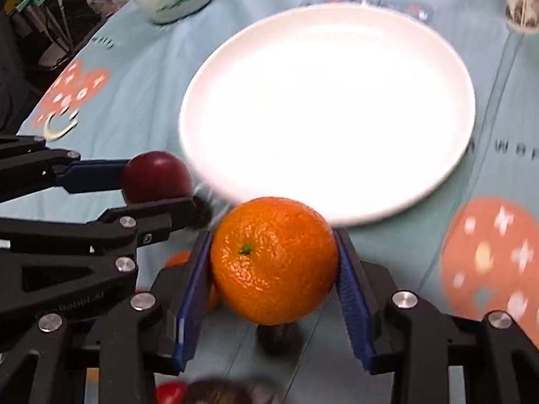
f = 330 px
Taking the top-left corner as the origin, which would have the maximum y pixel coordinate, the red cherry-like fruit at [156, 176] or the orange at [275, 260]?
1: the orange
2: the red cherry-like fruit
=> 1
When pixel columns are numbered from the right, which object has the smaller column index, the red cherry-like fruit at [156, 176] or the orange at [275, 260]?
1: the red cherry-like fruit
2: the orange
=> 2
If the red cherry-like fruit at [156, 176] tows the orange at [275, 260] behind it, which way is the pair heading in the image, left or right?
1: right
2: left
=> 2
